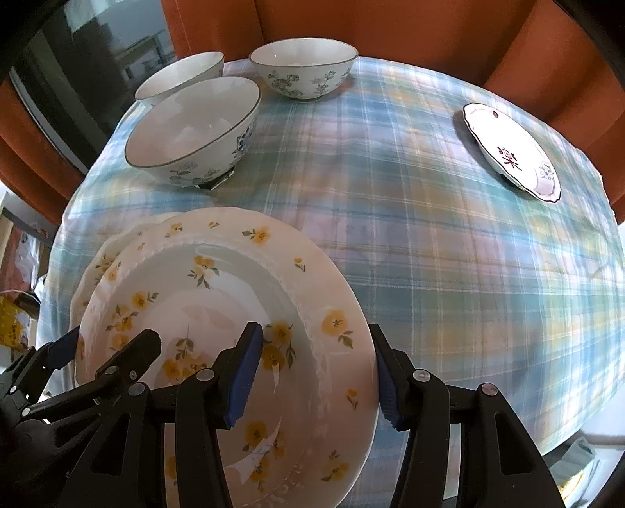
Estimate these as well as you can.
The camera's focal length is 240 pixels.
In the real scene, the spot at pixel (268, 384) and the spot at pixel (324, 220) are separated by 0.13 meters, point to point.
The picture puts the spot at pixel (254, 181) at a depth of 0.20 meters.
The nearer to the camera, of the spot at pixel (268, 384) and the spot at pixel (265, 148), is the spot at pixel (268, 384).
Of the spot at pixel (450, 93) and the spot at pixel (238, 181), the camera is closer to the spot at pixel (238, 181).
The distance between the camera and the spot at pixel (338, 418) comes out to 0.08 meters.
